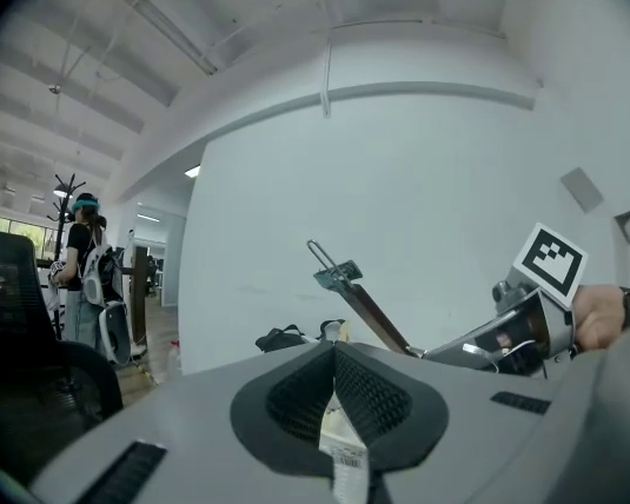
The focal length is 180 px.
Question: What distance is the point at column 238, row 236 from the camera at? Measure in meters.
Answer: 0.928 meters

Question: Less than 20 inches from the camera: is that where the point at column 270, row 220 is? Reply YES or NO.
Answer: NO

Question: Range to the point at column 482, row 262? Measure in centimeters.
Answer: 50.9 centimeters

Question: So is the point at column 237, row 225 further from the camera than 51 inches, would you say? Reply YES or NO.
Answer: NO

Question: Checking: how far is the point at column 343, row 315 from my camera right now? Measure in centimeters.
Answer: 67.2 centimeters

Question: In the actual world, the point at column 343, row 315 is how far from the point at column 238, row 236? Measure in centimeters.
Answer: 66.8 centimeters

